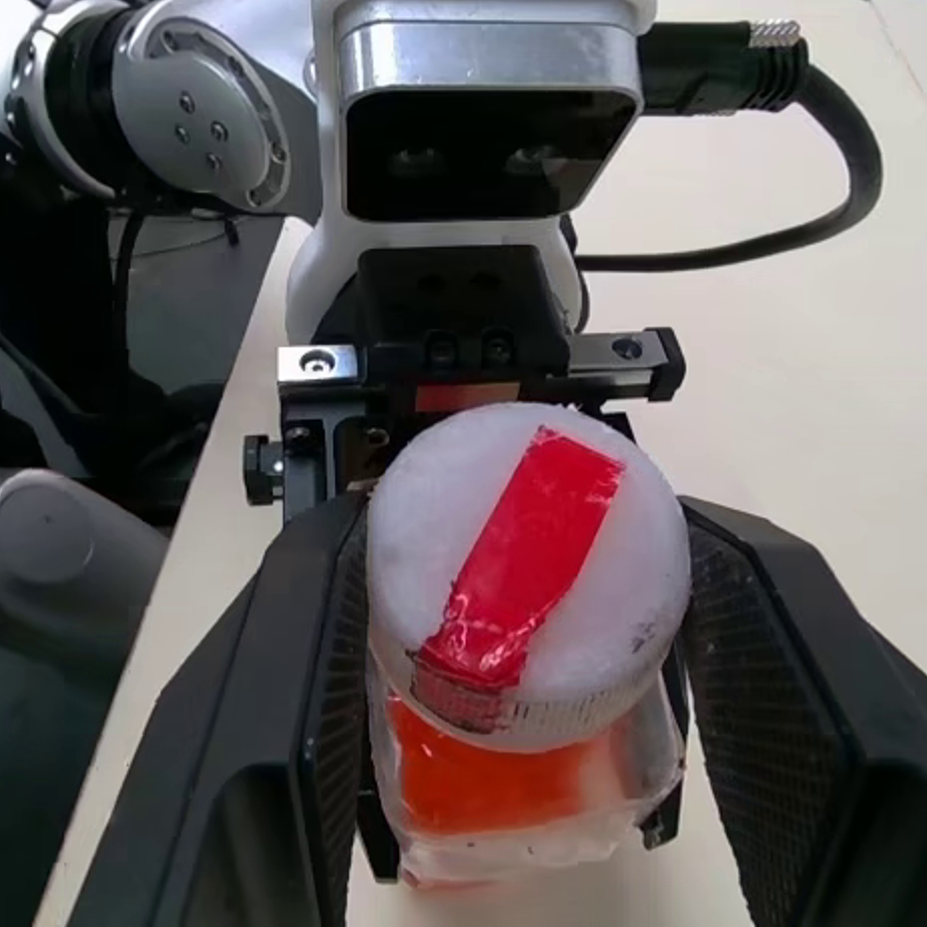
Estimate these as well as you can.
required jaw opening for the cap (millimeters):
34
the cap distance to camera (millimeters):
82
